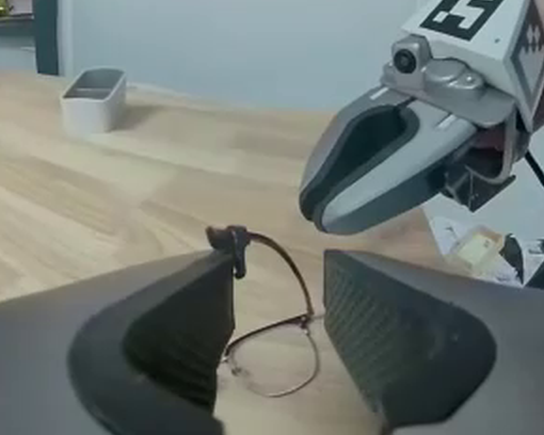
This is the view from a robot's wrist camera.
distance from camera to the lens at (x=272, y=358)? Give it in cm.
approximately 20.5 cm
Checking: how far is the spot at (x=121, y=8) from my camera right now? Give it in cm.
approximately 90.3 cm
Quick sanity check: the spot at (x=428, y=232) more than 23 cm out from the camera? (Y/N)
Y
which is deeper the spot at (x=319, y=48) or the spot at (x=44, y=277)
the spot at (x=319, y=48)
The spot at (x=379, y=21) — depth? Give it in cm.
approximately 77.4 cm
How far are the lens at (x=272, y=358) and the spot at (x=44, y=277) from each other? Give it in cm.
approximately 19.6 cm
